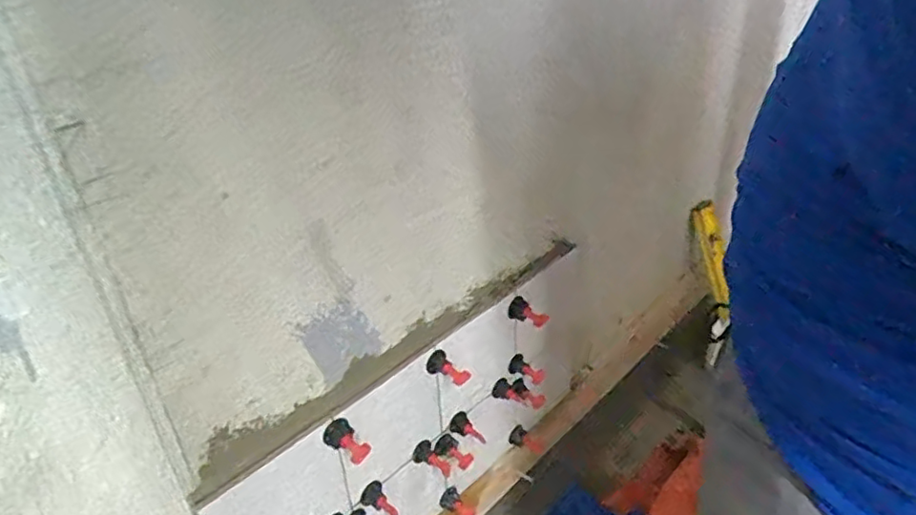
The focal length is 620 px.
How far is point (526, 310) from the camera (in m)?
0.823
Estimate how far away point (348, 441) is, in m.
0.630
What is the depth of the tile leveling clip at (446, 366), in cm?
74.6
